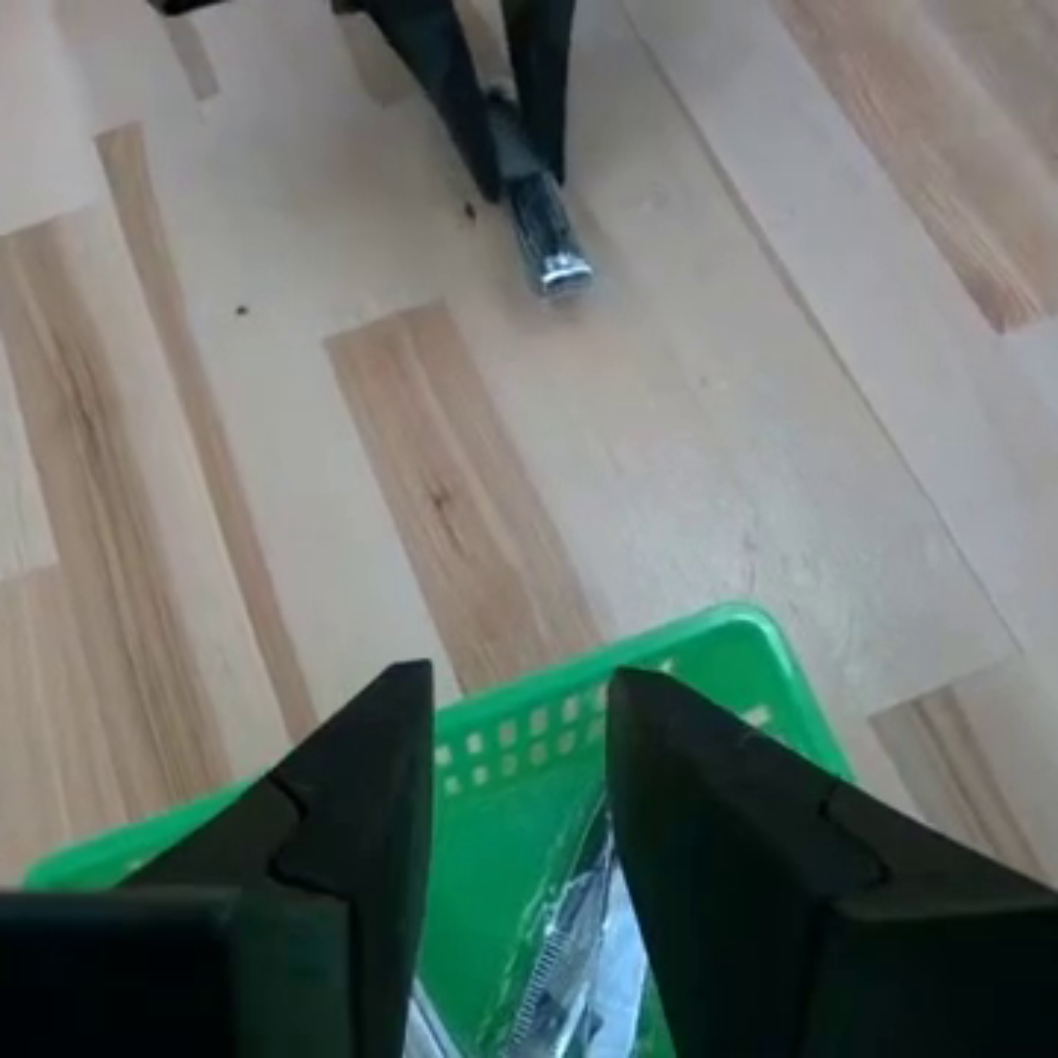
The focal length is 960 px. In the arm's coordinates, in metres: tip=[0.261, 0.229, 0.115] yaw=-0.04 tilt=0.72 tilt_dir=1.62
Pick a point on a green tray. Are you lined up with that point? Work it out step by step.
Green tray: at (518, 736)
Where the gripper would land if lowered vertically: (515, 798)
Gap right in the image ~ 0.001 m
Gap up in the image ~ 0.010 m
Image right, in the arm's axes = (cos(yaw), sin(yaw)) = (cos(-0.04), sin(-0.04)) = (0.999, -0.040)
Image up, in the arm's axes = (-sin(yaw), cos(yaw)) = (0.040, 0.999)
Move = gap right * image right + gap up * image up = 0.001 * (0.999, -0.040) + 0.010 * (0.040, 0.999) = (0.001, 0.010) m
Goal = tip + move = (0.261, 0.229) + (0.001, 0.010) = (0.262, 0.239) m
Distance to move = sqrt(0.001**2 + 0.010**2) = 0.010 m
Lined up (within 0.02 m)? 0.010 < 0.02, so yes
